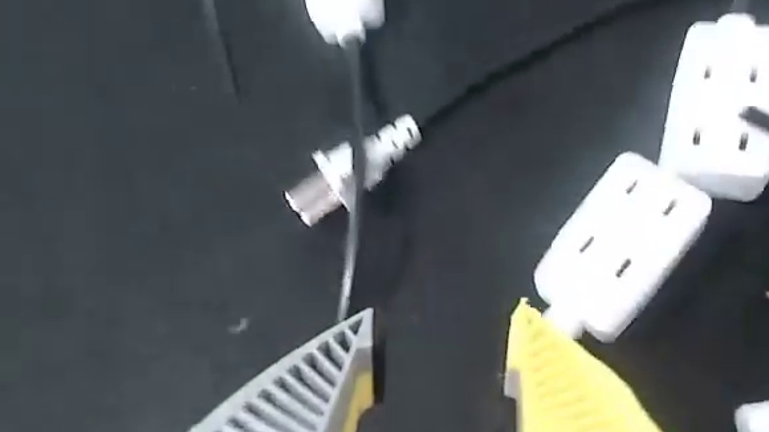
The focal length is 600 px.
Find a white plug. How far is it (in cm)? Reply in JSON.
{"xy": [735, 60], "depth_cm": 17.0}
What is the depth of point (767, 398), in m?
0.161
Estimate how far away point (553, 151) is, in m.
0.199
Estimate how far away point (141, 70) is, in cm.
26.7
